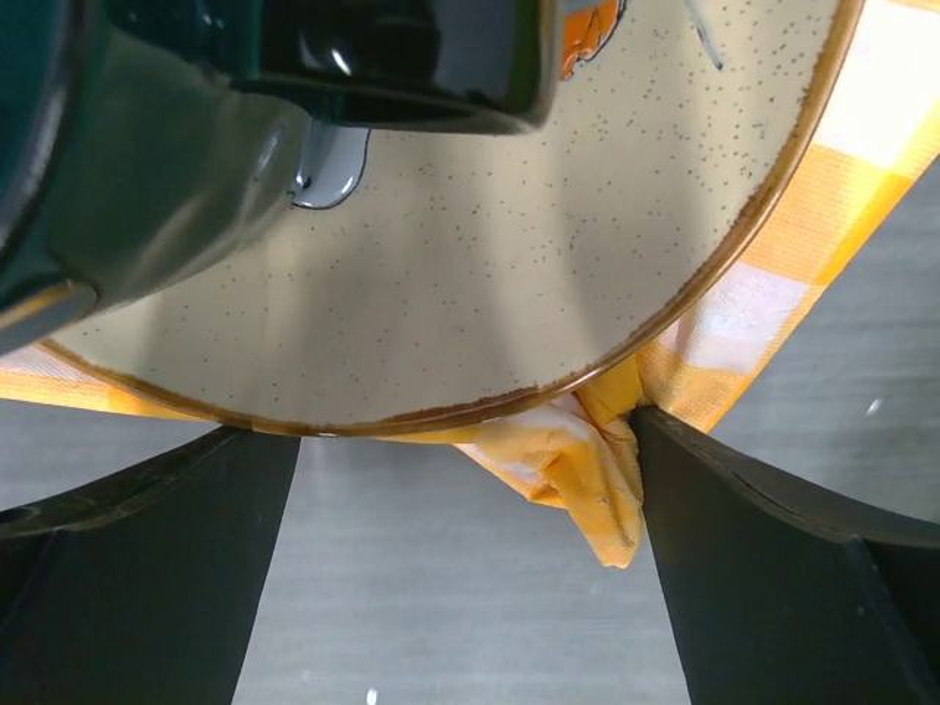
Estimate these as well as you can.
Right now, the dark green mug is 100 mm from the gripper tips.
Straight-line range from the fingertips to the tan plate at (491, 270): 52 mm.
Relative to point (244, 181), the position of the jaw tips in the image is lower.
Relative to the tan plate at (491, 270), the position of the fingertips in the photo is lower.
